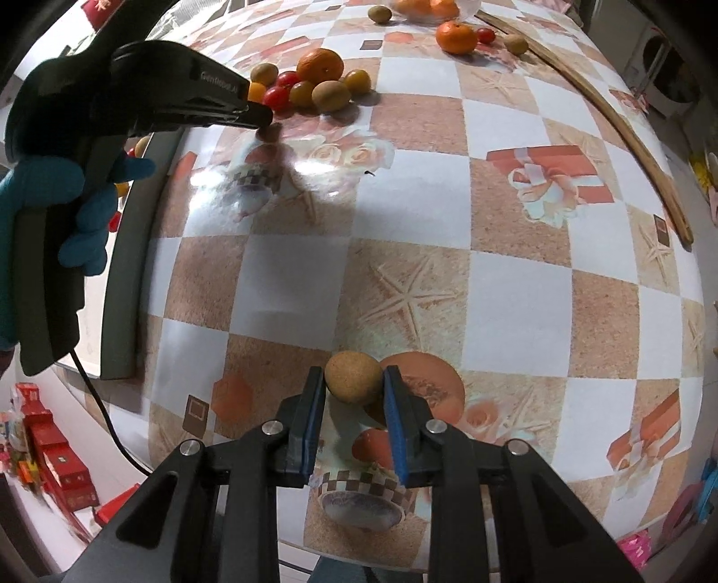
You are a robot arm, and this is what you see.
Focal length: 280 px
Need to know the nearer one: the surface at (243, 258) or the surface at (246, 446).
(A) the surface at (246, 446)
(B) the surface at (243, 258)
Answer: A
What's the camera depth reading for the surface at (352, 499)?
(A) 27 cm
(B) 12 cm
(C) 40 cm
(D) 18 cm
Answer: B
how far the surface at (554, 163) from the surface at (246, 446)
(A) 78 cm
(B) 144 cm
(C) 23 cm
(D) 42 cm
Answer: C
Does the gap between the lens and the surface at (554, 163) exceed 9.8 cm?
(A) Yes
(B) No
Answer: A
